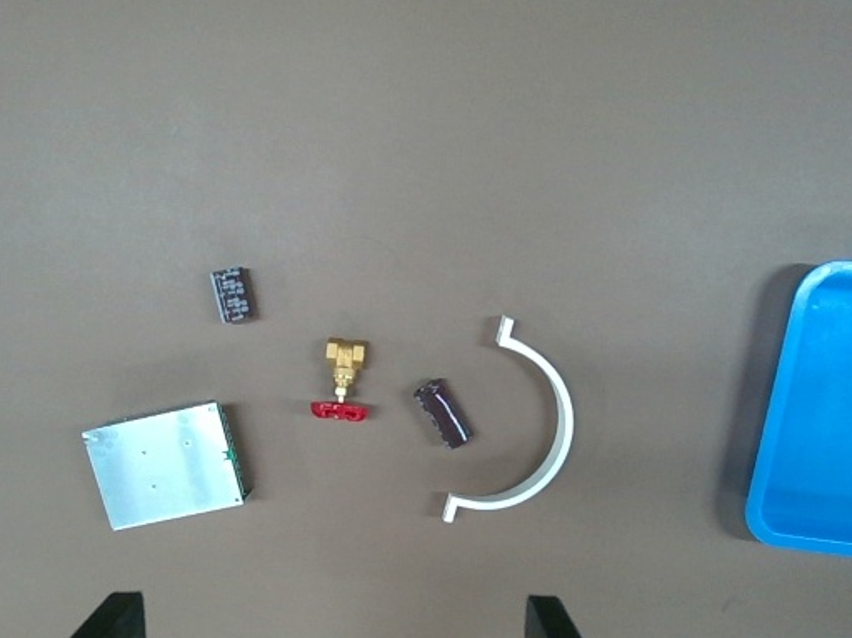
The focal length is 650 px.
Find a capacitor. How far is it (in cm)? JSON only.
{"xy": [441, 410], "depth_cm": 58.9}
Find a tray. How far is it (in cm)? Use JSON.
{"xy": [812, 413], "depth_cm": 60.1}
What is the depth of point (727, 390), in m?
0.602
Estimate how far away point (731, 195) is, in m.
0.573
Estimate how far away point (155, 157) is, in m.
0.580
